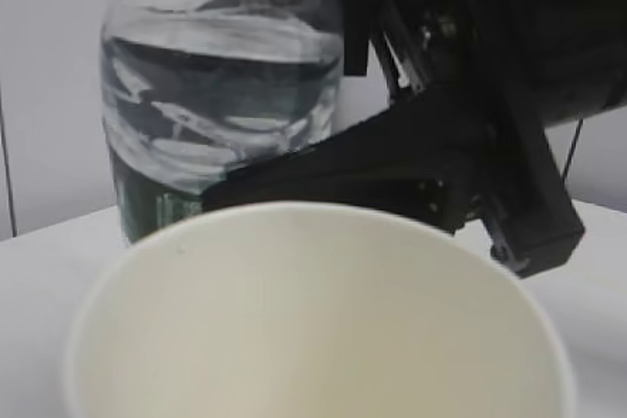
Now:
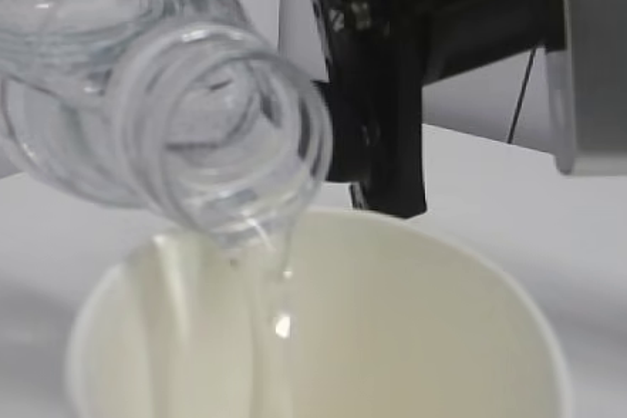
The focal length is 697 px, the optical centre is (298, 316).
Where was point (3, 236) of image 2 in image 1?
[85, 267]
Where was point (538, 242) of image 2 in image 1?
[591, 291]
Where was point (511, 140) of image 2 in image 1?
hidden
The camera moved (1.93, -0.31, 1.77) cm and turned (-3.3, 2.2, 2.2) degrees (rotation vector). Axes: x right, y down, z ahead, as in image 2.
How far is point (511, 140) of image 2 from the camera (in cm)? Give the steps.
In image 1: hidden, so can't triangulate
Depth by eye: about 63.5 cm
